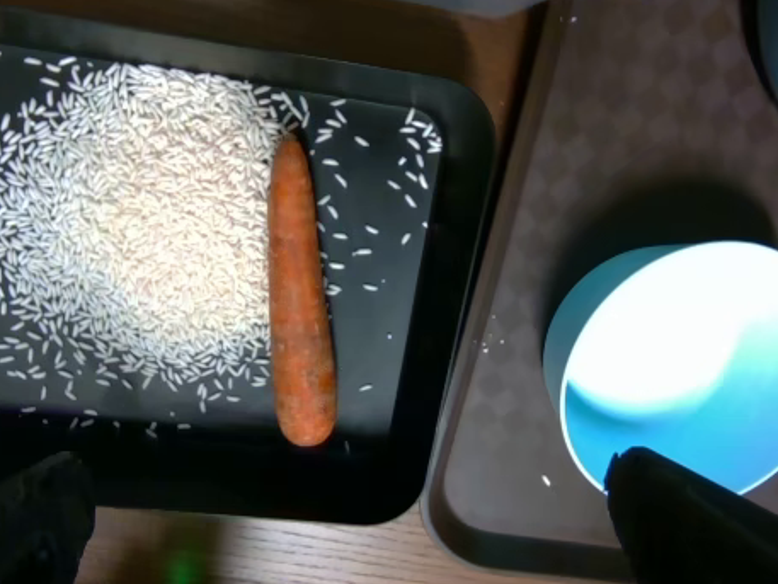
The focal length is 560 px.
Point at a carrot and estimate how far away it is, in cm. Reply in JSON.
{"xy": [302, 354], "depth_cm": 23.1}
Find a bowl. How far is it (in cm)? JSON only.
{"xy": [692, 353], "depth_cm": 26.8}
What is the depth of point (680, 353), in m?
0.27
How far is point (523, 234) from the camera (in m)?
0.25
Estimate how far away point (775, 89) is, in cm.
23.1
